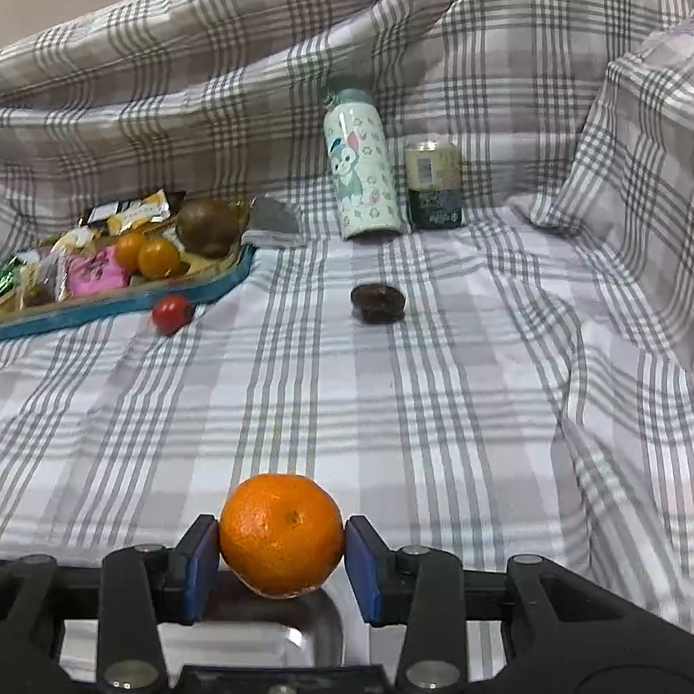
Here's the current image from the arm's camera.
Which has the narrower real-world width, the dark fruit at pixel (x=377, y=303) or the can at pixel (x=434, y=186)? Answer in JSON. Answer: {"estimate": "dark fruit"}
To get to the can at pixel (x=434, y=186), must the tomato at pixel (x=171, y=313) move right or left in the picture? Answer in JSON. Answer: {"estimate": "right"}
Look at the bottle at pixel (x=362, y=164): is the snack tray at pixel (x=128, y=305) to its left or its right in the photo? Answer in JSON. Answer: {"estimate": "left"}
With respect to the bottle at pixel (x=362, y=164), does the tomato at pixel (x=171, y=313) appear down or up in the frame? Answer in JSON. Answer: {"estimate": "down"}
